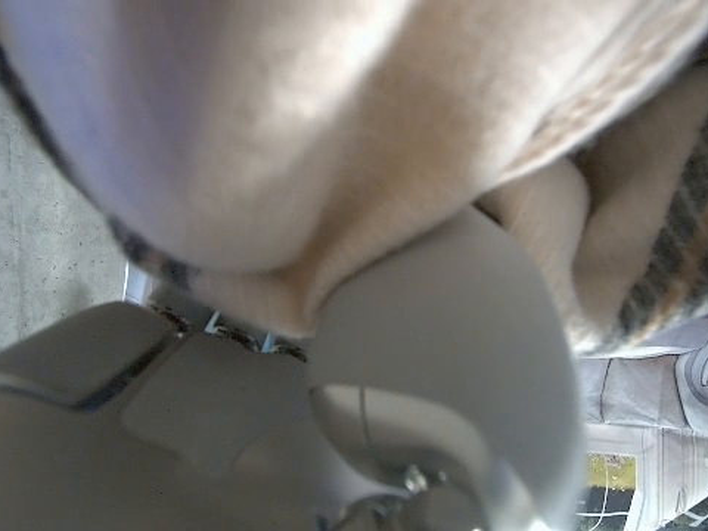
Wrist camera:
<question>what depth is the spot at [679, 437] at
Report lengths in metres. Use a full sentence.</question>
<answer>The spot at [679, 437] sits 0.806 metres from the camera.</answer>
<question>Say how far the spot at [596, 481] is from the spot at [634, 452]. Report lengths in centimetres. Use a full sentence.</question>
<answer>The distance from the spot at [596, 481] to the spot at [634, 452] is 11.7 centimetres.</answer>
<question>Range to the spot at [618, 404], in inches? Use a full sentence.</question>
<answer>Relative to the camera, the spot at [618, 404] sits at a depth of 31.7 inches.</answer>
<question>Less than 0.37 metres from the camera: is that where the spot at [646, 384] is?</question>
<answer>no</answer>
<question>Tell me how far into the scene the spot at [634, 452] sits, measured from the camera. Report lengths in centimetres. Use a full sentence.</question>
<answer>The spot at [634, 452] lies at roughly 79.4 centimetres from the camera.</answer>
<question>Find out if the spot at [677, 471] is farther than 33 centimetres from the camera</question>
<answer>yes</answer>
